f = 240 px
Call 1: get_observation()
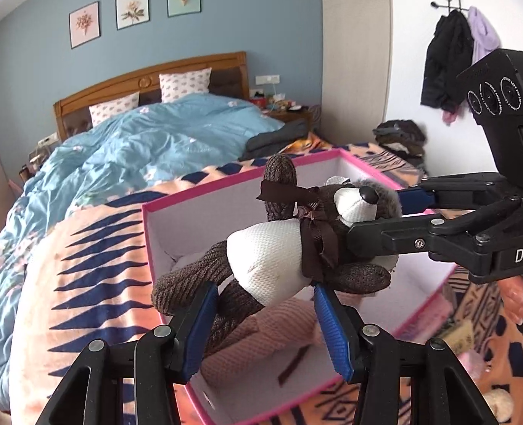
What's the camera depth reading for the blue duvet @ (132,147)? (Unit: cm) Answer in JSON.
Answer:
{"result_cm": 90.0}
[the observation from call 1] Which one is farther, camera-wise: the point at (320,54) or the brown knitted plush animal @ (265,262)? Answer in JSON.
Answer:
{"result": "point at (320,54)"}
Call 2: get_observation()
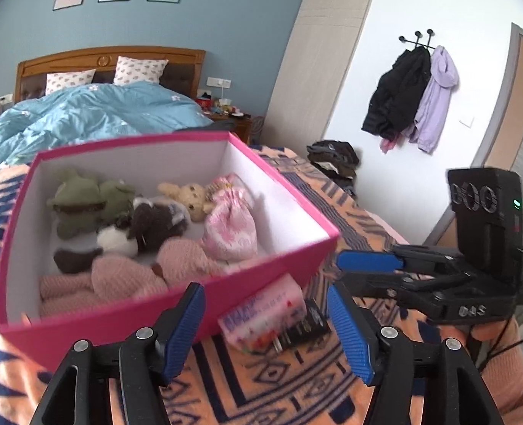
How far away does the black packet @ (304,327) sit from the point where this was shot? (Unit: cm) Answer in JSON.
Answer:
{"result_cm": 22.1}
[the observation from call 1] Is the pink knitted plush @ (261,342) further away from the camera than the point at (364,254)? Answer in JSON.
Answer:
{"result": true}
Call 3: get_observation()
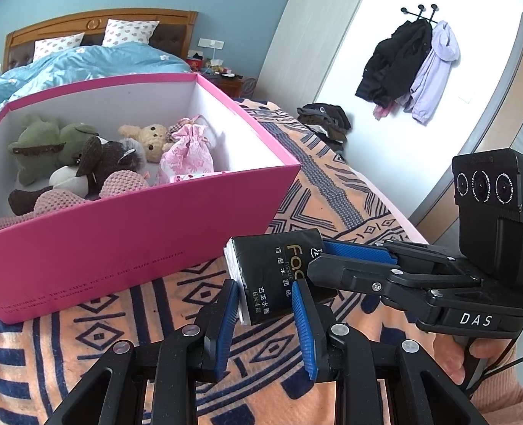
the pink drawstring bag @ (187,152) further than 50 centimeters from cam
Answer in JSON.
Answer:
{"result": false}
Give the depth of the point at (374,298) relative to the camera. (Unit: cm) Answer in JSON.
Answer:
{"result_cm": 24.8}
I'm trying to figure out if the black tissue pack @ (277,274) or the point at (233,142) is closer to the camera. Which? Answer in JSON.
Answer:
{"result": "black tissue pack @ (277,274)"}
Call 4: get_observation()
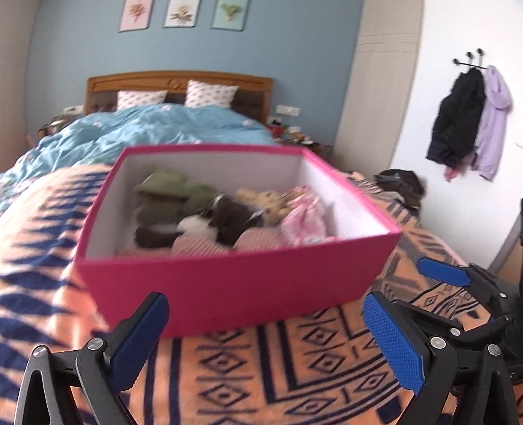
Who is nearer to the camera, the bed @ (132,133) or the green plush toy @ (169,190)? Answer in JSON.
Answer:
{"result": "green plush toy"}
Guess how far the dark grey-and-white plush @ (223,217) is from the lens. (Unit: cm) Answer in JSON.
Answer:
{"result_cm": 27.3}
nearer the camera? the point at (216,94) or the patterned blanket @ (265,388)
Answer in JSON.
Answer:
{"result": "patterned blanket @ (265,388)"}
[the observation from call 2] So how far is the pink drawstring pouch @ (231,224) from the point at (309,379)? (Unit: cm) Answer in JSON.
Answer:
{"result_cm": 20.0}
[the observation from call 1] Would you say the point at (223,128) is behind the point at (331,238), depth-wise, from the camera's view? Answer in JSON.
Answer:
{"result": true}
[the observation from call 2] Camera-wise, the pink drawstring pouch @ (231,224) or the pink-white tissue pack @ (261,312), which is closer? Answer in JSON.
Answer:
{"result": "pink-white tissue pack"}
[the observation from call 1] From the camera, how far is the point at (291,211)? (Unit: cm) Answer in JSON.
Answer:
{"result_cm": 11.6}
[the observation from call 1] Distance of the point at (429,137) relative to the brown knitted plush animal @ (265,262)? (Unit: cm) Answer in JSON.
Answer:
{"result_cm": 179.6}
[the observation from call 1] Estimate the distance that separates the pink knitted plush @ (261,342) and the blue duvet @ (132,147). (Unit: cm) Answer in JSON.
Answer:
{"result_cm": 100.3}
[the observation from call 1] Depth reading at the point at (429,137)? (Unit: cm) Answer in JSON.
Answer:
{"result_cm": 130.0}
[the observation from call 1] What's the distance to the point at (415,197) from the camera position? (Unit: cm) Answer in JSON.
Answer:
{"result_cm": 13.9}
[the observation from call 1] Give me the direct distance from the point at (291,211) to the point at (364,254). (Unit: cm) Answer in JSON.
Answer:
{"result_cm": 4.2}
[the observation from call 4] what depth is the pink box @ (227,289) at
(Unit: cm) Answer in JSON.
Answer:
{"result_cm": 16.9}
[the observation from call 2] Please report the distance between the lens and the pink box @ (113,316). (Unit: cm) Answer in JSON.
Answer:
{"result_cm": 10.4}
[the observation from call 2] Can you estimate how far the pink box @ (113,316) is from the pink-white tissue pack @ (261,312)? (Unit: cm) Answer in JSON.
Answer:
{"result_cm": 11.4}
